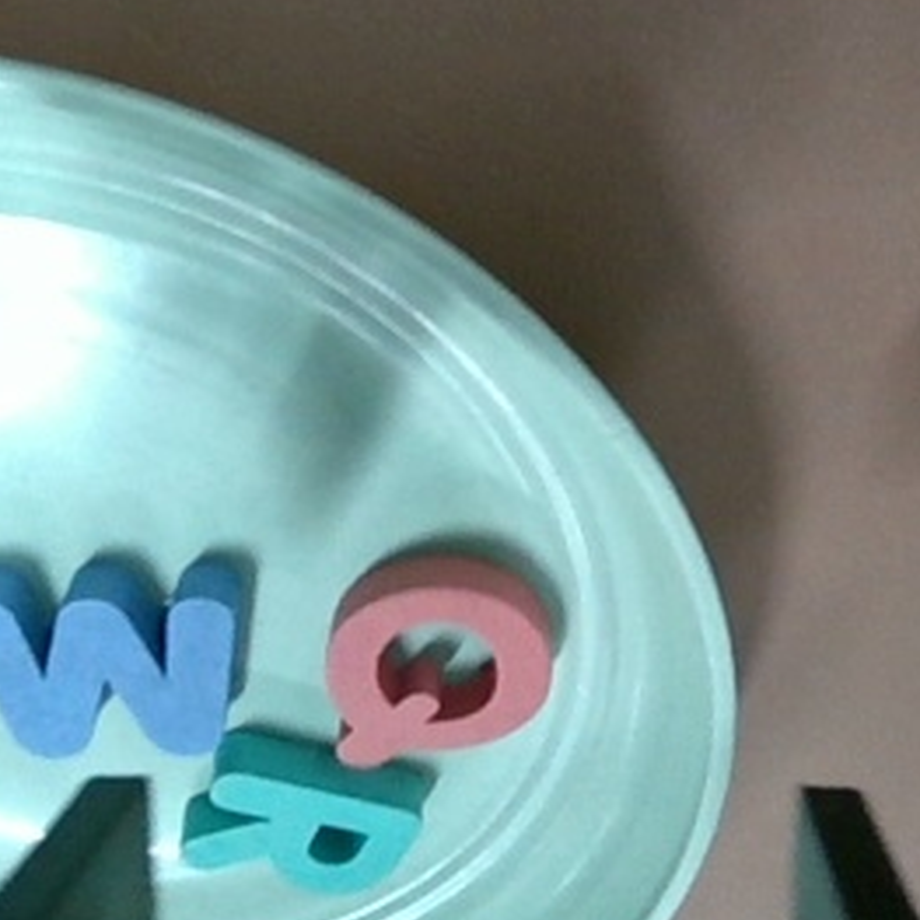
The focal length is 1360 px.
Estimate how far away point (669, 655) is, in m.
0.185
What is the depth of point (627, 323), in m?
0.177
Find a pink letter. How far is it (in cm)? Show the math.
Position in the image: (397, 701)
Endpoints: (325, 671), (547, 639)
Apparent size = sqrt((547 - 325)^2 + (671 - 639)^2) = 224 px
Real size ≈ 3.2 cm
Depth = focal length * real size / apparent size = 1360 * 3.2 / 224 = 19.4 cm
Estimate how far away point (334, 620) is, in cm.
19.5
